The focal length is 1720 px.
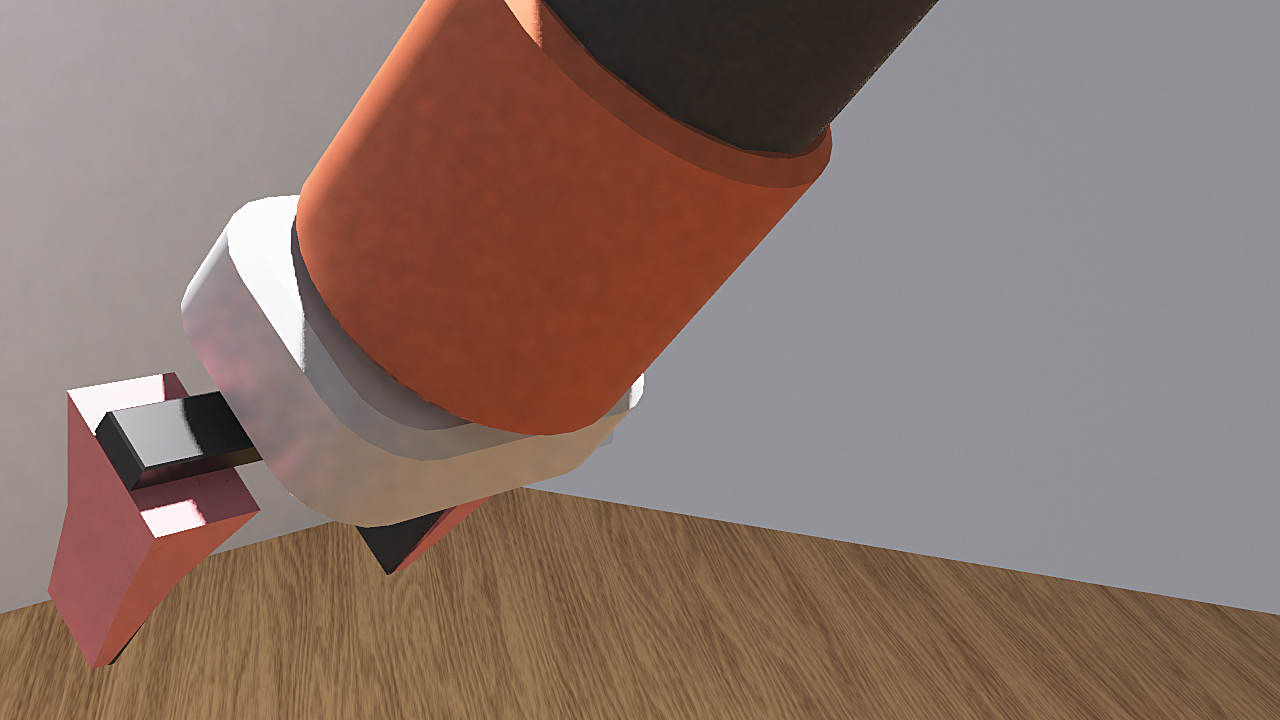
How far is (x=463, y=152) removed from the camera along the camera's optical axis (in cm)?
24.7

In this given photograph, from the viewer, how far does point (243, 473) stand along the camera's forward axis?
11.222ft

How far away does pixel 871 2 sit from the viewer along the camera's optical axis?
230 mm

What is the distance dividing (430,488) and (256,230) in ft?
0.16

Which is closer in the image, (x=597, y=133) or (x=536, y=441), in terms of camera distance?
(x=597, y=133)

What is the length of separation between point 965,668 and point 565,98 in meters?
3.73

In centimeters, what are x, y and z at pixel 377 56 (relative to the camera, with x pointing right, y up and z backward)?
(-51.0, 59.0, -334.1)

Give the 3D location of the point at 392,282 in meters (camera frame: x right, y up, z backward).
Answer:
(-0.037, 0.012, -0.260)

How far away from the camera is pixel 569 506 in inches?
165.55

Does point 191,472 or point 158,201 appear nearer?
point 191,472

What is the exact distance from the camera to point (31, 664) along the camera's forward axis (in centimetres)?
283.4

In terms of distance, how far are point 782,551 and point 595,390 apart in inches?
159.08

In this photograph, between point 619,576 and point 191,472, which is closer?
point 191,472

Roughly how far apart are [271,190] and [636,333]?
3037 millimetres

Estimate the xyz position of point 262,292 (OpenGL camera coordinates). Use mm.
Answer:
(-59, 11, -271)

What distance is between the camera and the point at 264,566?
135.05 inches

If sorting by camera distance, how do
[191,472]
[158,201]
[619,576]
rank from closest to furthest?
[191,472] → [158,201] → [619,576]

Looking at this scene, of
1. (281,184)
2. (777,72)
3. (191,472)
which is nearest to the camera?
(777,72)

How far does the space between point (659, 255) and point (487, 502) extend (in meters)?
3.87

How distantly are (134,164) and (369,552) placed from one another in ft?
3.54

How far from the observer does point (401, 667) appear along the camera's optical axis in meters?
3.15

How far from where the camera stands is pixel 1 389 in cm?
280.5

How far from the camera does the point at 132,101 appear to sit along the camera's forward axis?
2.84m
